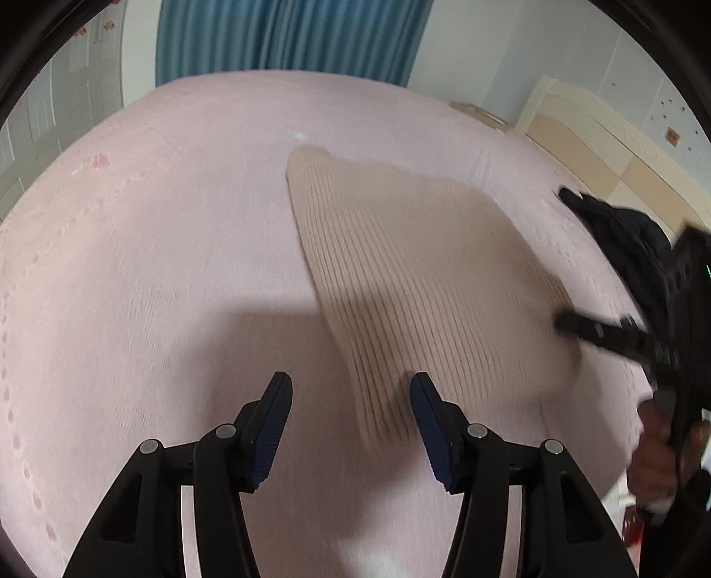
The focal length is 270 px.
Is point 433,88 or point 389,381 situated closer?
point 389,381

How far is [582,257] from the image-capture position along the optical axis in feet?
1.32

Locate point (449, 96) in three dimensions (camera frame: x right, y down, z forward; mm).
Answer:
(843, -1807, 1707)

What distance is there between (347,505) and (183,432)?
11.0 centimetres

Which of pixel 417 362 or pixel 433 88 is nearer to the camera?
pixel 417 362

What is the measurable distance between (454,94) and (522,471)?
2625 mm

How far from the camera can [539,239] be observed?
1.228ft

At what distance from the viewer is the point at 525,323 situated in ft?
0.55

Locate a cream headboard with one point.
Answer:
(600, 146)

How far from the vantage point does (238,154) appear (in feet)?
1.09

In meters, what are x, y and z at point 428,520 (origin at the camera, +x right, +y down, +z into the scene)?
(0.049, 0.132, 0.129)

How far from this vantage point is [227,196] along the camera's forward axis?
0.886 ft

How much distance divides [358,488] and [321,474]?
2.4 centimetres

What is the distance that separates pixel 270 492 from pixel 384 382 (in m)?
0.09

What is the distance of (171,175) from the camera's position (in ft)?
0.93

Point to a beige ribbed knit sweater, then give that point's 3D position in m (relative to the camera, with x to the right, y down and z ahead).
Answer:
[422, 275], at (0.051, -0.024, 0.189)

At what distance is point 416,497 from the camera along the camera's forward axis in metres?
0.14

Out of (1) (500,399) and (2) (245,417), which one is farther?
(1) (500,399)

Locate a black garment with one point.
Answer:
(622, 230)

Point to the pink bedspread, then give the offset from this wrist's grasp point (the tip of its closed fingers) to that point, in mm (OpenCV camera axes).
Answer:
[155, 266], offset (-176, -73, 71)

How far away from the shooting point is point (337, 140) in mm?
415
